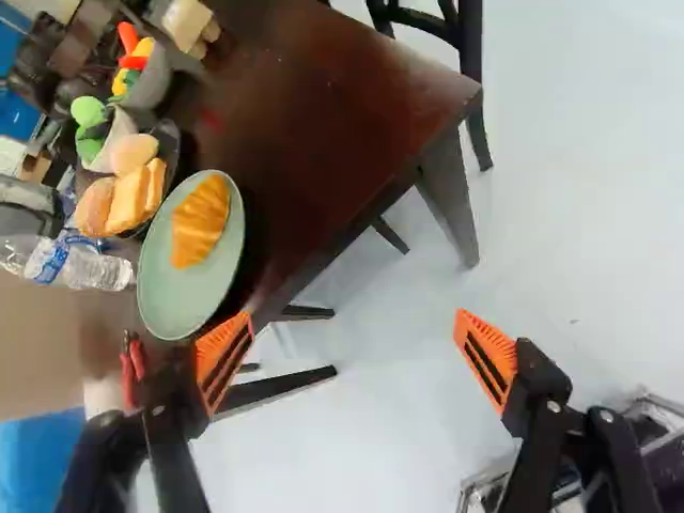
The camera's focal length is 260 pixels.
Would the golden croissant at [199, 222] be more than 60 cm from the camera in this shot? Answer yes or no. no
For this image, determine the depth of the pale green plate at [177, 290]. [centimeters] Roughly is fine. about 37 cm
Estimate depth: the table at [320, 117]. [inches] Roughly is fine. about 12 in
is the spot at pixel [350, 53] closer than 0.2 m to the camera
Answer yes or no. no
